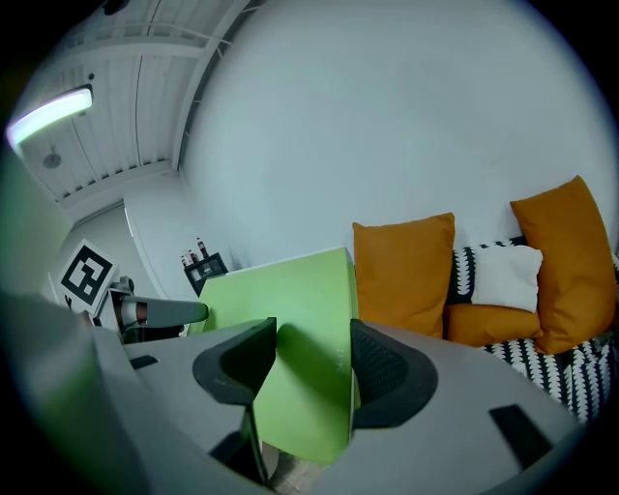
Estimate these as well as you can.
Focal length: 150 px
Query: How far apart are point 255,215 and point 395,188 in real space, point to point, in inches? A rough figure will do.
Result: About 37 in
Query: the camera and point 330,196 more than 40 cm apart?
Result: Yes
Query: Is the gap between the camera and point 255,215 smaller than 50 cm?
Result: No
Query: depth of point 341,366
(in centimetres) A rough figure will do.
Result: About 8 cm
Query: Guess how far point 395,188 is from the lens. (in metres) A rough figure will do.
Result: About 0.49 m
